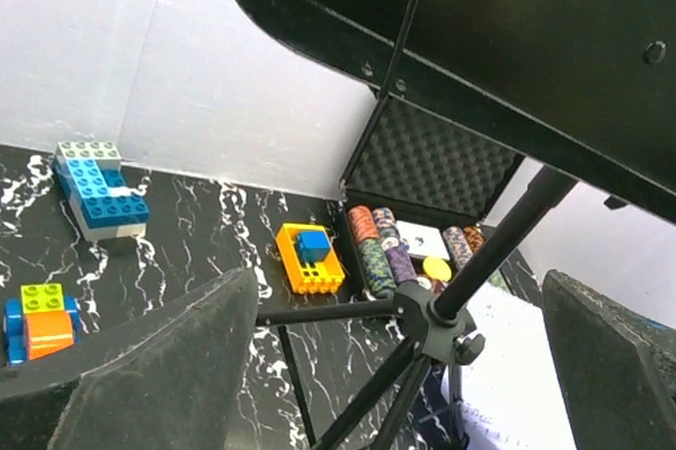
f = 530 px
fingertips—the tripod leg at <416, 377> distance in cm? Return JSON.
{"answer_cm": 24.2}

